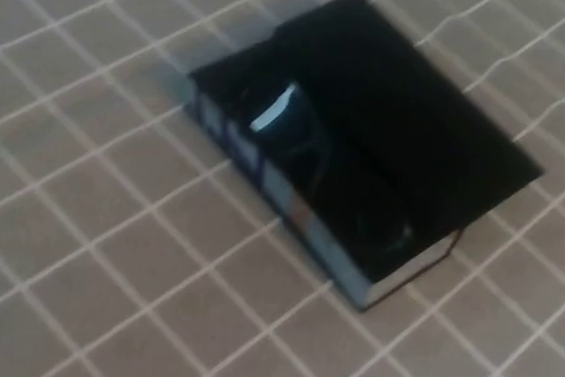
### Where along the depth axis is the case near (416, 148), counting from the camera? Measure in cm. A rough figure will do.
~41 centimeters

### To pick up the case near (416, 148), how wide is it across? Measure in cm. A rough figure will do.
~17 centimeters

